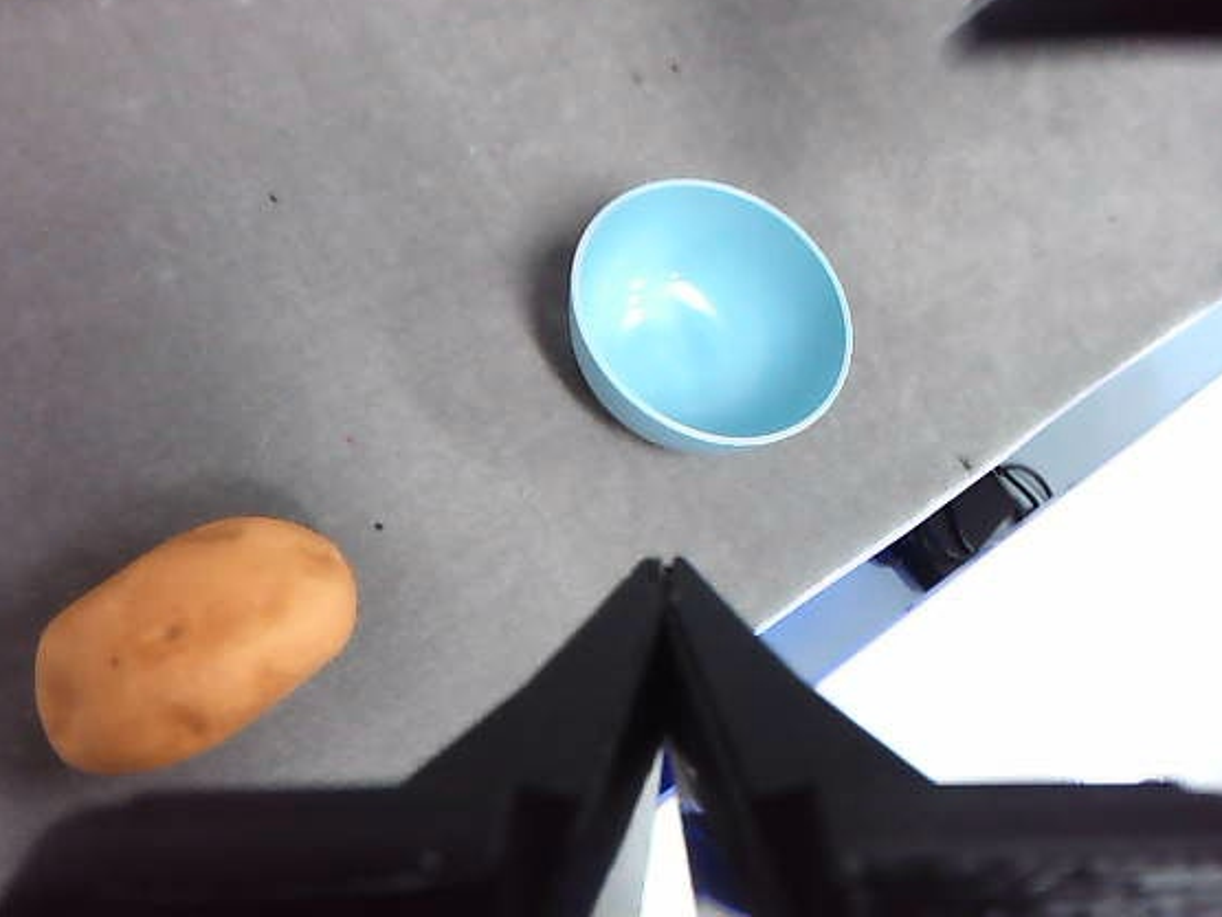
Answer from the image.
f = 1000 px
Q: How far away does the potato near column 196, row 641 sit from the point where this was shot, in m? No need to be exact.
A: 0.29 meters
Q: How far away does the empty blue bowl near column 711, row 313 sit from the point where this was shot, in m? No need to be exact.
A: 0.46 meters
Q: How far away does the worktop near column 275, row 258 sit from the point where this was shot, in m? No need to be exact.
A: 0.40 meters
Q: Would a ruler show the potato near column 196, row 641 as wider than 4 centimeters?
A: Yep
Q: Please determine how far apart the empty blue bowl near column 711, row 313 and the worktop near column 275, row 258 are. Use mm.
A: 187 millimeters
